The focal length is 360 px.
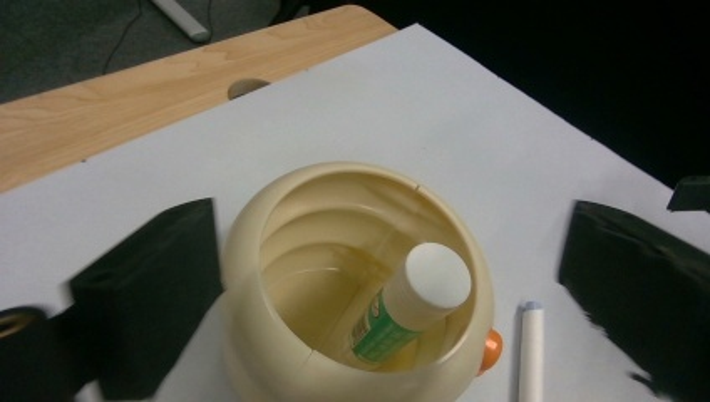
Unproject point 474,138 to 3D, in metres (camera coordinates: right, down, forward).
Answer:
(0.118, -0.061, 0.352)

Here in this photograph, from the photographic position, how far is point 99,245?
0.202 meters

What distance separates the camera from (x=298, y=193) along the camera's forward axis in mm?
146

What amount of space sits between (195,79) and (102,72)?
1.103 m

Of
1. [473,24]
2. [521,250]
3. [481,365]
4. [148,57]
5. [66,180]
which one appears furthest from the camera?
[148,57]

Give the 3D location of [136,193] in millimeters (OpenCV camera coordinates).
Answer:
(-136, -5, 226)

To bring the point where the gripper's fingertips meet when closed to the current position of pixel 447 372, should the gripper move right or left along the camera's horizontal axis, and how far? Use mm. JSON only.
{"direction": "right", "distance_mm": 18}

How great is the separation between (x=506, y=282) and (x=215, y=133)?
24.0 centimetres

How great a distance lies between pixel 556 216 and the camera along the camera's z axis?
0.314m

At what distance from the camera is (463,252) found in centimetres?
14.2

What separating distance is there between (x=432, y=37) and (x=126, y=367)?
1.579ft

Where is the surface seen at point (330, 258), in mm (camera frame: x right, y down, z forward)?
(-13, 33, 209)

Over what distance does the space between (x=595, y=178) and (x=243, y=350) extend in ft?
1.251

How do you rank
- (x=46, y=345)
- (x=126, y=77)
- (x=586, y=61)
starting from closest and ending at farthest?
(x=46, y=345), (x=126, y=77), (x=586, y=61)

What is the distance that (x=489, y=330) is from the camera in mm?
125

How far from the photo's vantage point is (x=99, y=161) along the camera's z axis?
9.19 inches

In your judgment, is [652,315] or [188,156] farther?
[188,156]

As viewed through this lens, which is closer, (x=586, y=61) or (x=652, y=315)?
(x=652, y=315)

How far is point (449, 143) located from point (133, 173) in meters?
0.257

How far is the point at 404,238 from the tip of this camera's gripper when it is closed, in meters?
0.066

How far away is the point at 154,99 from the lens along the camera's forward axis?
1.000 feet

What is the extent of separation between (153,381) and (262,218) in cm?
6.6

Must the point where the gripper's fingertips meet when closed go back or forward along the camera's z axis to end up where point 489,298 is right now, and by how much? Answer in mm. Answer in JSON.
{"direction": "forward", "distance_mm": 20}

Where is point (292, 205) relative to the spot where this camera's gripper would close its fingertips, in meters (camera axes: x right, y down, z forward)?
(-0.037, -0.005, 0.041)

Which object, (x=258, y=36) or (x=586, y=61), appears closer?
(x=258, y=36)

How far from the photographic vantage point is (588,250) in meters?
0.079

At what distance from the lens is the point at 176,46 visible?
133.0 centimetres
